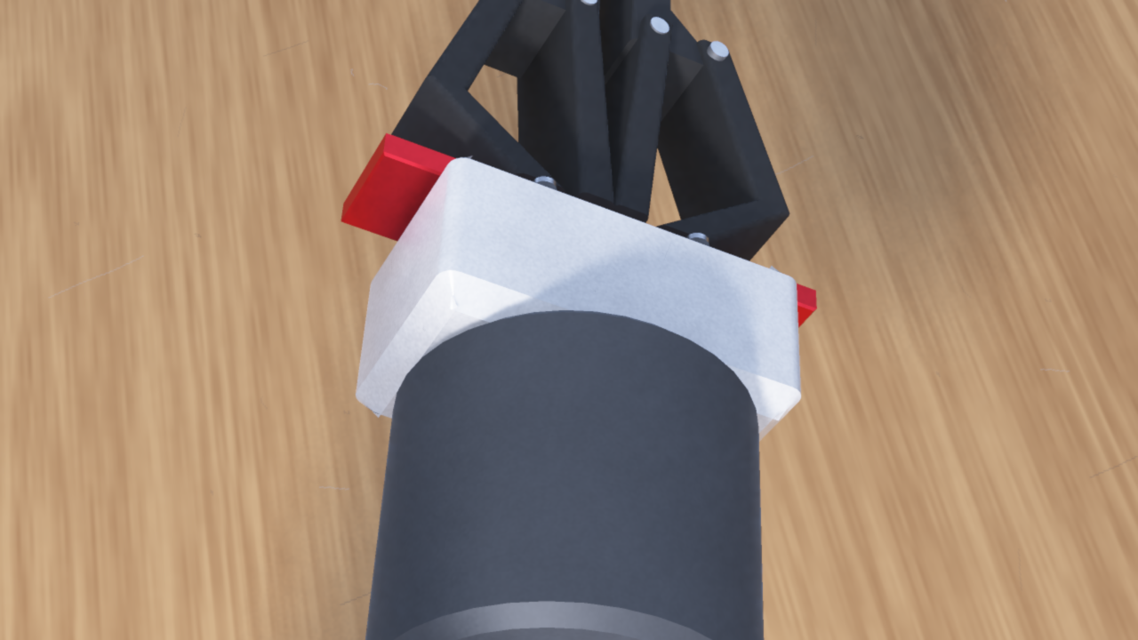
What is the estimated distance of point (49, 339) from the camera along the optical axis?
77.5cm

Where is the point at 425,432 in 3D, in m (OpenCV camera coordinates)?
(-0.025, 0.020, 0.357)

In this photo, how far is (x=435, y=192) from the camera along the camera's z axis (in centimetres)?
38.6

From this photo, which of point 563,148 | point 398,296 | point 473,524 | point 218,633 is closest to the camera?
point 473,524

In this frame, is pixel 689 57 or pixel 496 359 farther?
pixel 689 57

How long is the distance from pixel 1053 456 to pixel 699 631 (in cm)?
44.1

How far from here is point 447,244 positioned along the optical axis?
36.8 cm

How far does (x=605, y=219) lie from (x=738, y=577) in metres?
0.081

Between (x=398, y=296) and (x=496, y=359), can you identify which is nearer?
(x=496, y=359)

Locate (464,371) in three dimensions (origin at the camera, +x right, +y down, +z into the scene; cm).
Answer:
(-1.9, 0.9, 35.8)

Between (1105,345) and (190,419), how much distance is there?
347 millimetres

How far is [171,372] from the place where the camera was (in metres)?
0.765

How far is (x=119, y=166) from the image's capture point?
0.829 meters

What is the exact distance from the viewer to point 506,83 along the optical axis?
0.857 metres

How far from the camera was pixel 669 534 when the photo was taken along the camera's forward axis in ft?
1.098

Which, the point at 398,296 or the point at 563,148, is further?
the point at 563,148

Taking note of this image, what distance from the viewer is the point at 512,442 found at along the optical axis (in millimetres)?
343

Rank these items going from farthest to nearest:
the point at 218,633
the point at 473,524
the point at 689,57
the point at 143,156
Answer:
the point at 143,156
the point at 218,633
the point at 689,57
the point at 473,524

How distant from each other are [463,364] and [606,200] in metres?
0.062

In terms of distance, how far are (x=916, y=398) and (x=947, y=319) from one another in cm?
4.1

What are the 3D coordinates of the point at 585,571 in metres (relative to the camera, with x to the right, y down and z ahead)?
(0.003, 0.040, 0.325)

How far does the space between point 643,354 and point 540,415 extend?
0.92 inches

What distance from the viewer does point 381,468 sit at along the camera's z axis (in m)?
0.738
